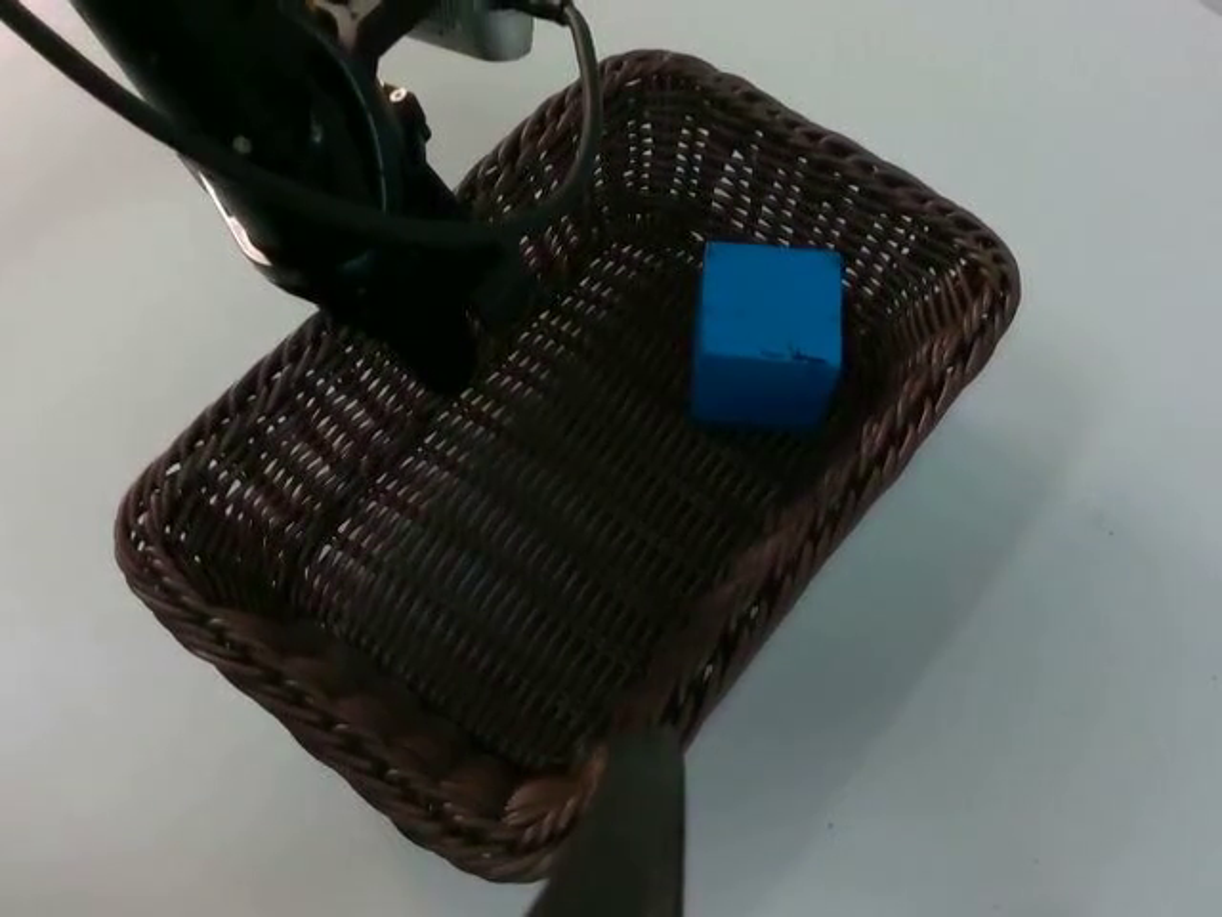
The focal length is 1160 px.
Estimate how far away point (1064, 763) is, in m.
0.41
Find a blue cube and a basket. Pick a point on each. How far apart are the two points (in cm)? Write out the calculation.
Blue cube: pixel (770, 342), depth ≈ 40.6 cm
Basket: pixel (472, 587), depth ≈ 42.9 cm
Gap across the image ≈ 13.8 cm
Depth gap = 42.9 − 40.6 = 2.3 cm
Total distance = √(gap across the image² + depth gap²) = √(13.8² + 2.3²) = 14.0 cm
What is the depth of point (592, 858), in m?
0.09
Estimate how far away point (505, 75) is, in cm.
55.3
